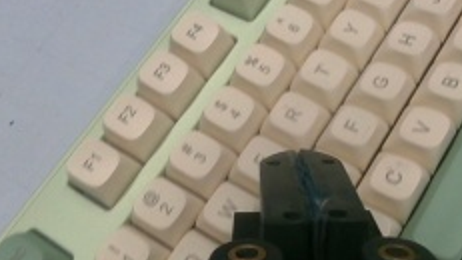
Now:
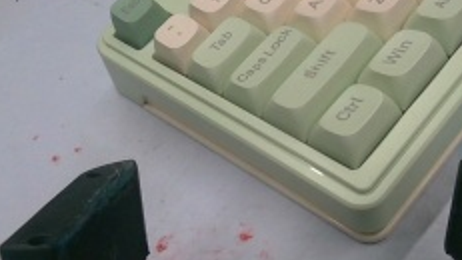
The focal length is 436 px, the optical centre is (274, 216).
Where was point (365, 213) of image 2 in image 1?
out of view
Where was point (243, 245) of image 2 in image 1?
out of view
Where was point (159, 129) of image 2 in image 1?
out of view
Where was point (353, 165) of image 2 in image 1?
out of view
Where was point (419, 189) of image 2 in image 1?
out of view
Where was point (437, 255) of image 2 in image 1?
out of view
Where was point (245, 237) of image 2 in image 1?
out of view
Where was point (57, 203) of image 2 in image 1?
on the gripper
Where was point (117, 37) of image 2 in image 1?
out of view
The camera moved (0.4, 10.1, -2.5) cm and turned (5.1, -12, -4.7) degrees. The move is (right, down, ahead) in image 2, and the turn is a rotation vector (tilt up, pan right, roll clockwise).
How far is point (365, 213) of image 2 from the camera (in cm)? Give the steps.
Match in image 1: out of view, so can't triangulate
Estimated depth ≈ 11.9 cm
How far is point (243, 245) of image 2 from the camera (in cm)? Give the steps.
Match in image 1: out of view, so can't triangulate
Estimated depth ≈ 14.6 cm
